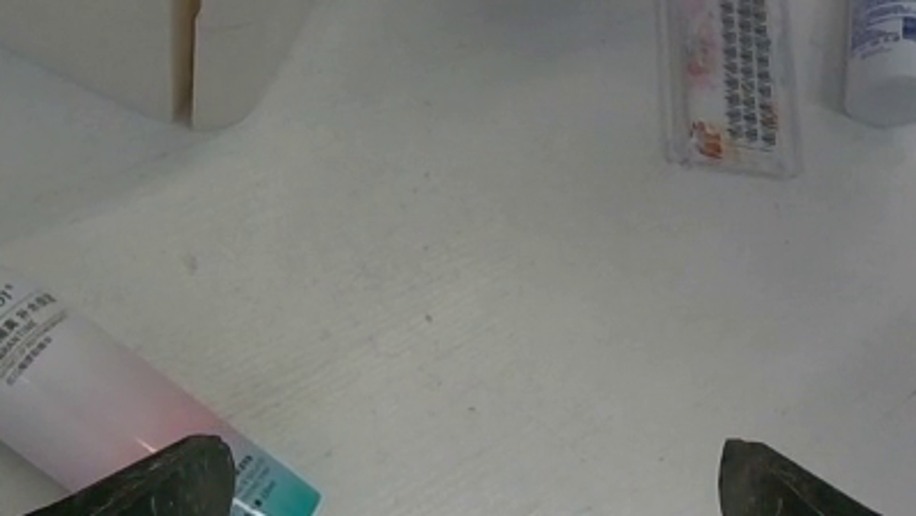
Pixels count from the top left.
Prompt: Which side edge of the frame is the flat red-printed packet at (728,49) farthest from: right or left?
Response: left

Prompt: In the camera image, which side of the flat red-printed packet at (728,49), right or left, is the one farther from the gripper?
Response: right

